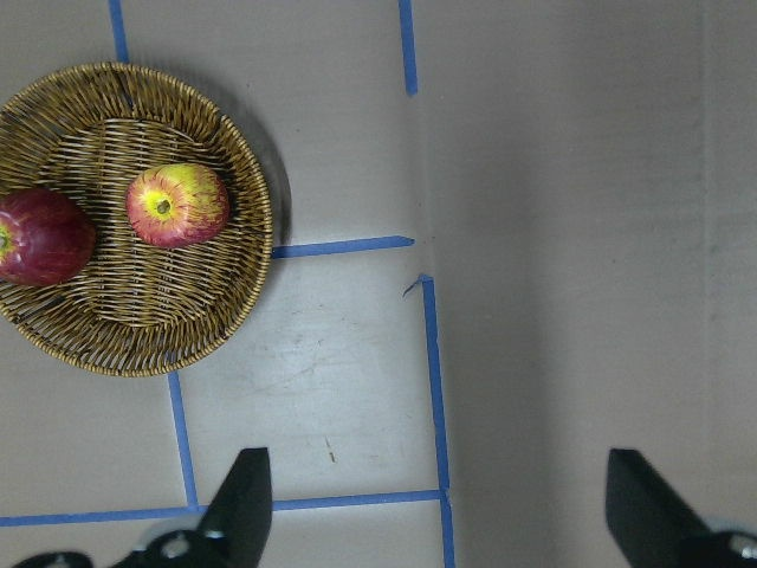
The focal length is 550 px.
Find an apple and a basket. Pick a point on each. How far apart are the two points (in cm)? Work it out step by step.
Apple: pixel (178, 201), depth: about 39.8 cm
Basket: pixel (146, 310), depth: about 47.7 cm
Difference across the image: about 10.0 cm
Depth difference = 47.7 - 39.8 = 7.9 cm
Straight-line distance = sqrt(difference across the image^2 + depth difference^2) = sqrt(10.0^2 + 7.9^2) = 12.7 cm
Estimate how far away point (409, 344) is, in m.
0.48
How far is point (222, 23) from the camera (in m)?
0.44
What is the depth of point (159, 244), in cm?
41.0
